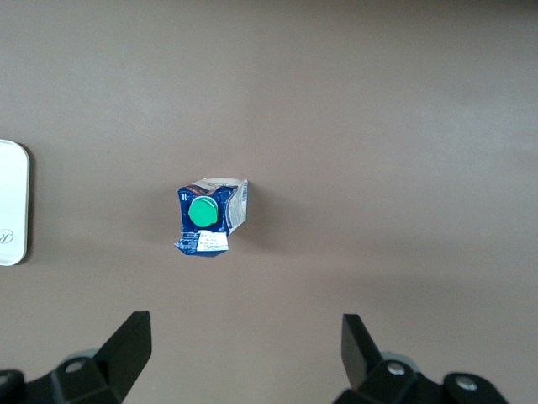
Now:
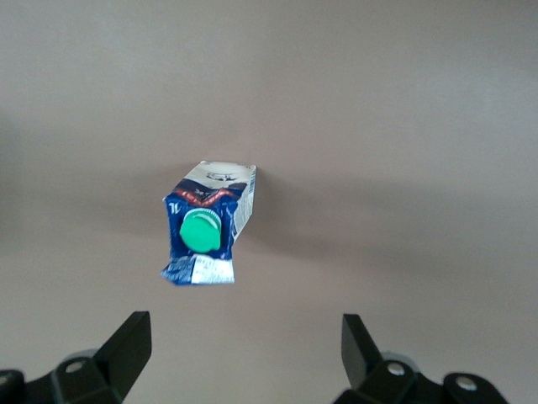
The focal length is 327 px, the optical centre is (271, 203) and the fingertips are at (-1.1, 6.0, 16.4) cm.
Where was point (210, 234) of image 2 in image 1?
[210, 212]
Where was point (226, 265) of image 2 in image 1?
[222, 236]
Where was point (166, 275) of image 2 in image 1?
[178, 245]
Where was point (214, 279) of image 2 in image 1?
[213, 247]
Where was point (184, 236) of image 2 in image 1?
[191, 215]
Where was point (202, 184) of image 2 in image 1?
[204, 188]
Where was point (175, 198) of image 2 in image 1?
[184, 190]
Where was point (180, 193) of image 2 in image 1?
[188, 188]
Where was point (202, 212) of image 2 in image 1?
[204, 198]
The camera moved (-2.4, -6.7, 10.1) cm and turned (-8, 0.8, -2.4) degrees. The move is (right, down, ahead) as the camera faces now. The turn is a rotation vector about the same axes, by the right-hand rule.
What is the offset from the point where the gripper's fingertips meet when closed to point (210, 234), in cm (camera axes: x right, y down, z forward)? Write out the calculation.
Match in image 1: (210, 212)
Lens distortion: small
Corrected for the turn = (210, 212) rotated by (8, -0.8, 2.4) degrees = (205, 163)
Shift in y = 163 - 234 = -71 px
Pixels from centre = 163 - 203 = -40 px
Depth = (focal length * move down - pixels from centre * move ahead) / shift = (327 * (-6.7) - (-40) * 10.1) / (-71) = (-2190.9 - (-404)) / (-71) = -1786.9 / (-71) = 25.2 cm
Right of the camera = (x - centre x) * depth / focal length = (210 - 271) * 25.2 / 327 = -4.7 cm
Down from the camera = (y - centre y) * depth / focal length = (234 - 203) * 25.2 / 327 = 2.4 cm
From the fingertips = (right, down, depth) - fingertips = (-4.7, 2.4, 25.2) - (-1.1, 6.0, 16.4) = (-3.6, -3.6, 8.8) cm
Would closing now pinch that exact spot? no
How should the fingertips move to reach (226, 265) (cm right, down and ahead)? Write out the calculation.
Match in image 1: (222, 236)
Lens distortion: small
Corrected for the turn = (222, 236) rotated by (8, -0.8, 2.4) degrees = (217, 188)
Shift in y = 188 - 265 = -77 px
Pixels from centre = 188 - 203 = -15 px
Depth = (focal length * move down - pixels from centre * move ahead) / shift = (327 * (-6.7) - (-15) * 10.1) / (-77) = (-2190.9 - (-151.5)) / (-77) = -2039.4 / (-77) = 26.5 cm
Right of the camera = (x - centre x) * depth / focal length = (226 - 271) * 26.5 / 327 = -3.6 cm
Down from the camera = (y - centre y) * depth / focal length = (265 - 203) * 26.5 / 327 = 5.0 cm
From the fingertips = (right, down, depth) - fingertips = (-3.6, 5.0, 26.5) - (-1.1, 6.0, 16.4) = (-2.5, -1.0, 10.1) cm
Would closing now pinch that exact spot? no
